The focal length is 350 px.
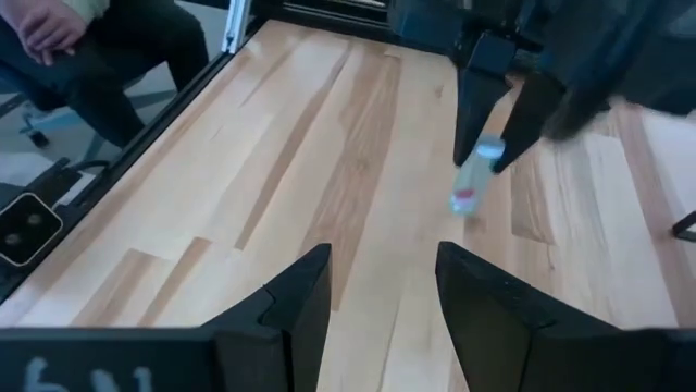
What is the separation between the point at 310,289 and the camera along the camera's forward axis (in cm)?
7.5

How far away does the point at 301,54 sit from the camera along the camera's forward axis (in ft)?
1.587

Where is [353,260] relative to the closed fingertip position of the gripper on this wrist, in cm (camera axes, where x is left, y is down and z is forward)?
(1.0, 3.4, 18.6)

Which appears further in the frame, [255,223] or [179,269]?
[255,223]

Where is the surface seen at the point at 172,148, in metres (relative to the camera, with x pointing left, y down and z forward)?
(0.184, -0.050, 0.358)

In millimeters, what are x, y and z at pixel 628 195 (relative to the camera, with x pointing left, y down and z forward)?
(-285, -3, 363)

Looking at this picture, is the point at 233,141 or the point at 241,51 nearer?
the point at 233,141

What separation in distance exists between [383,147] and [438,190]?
0.076 meters

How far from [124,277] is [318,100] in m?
0.271

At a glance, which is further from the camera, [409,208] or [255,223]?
[409,208]

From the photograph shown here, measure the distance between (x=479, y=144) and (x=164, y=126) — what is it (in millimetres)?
320

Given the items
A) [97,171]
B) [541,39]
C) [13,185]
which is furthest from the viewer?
[97,171]

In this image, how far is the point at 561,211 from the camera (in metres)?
0.343

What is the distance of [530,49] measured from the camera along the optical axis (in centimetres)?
19.7

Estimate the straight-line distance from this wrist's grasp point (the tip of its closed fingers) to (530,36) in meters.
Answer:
0.152

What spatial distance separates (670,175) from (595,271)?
18.5cm

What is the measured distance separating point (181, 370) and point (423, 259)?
0.277 meters

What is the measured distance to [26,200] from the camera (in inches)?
9.88

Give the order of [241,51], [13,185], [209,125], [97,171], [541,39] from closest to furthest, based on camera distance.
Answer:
1. [541,39]
2. [13,185]
3. [97,171]
4. [209,125]
5. [241,51]

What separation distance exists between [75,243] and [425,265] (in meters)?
0.288

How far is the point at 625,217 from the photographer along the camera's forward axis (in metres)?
0.345

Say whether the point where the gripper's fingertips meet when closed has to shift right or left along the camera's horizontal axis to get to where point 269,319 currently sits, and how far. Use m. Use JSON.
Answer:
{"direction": "left", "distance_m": 0.025}

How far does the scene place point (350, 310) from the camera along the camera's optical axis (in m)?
0.268

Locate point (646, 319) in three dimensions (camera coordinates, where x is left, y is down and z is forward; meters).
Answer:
(-0.235, 0.098, 0.281)

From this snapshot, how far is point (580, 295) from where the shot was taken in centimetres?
28.9

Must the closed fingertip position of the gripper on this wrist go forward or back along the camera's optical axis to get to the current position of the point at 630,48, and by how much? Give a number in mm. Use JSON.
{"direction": "forward", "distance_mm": 27}

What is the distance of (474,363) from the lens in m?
0.080
